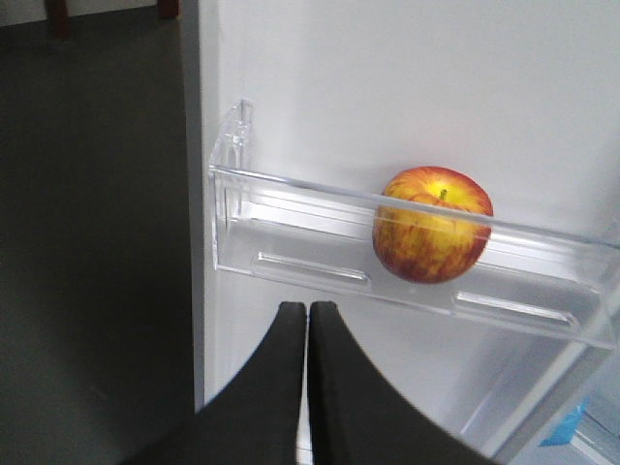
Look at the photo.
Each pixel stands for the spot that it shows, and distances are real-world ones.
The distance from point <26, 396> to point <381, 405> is 1521 millimeters.
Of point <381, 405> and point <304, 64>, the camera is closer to point <381, 405>.
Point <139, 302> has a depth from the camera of 1584 millimeters.
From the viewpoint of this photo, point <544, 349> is 401 millimeters away.
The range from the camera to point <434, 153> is 318 millimeters.
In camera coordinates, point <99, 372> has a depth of 1381 millimeters.
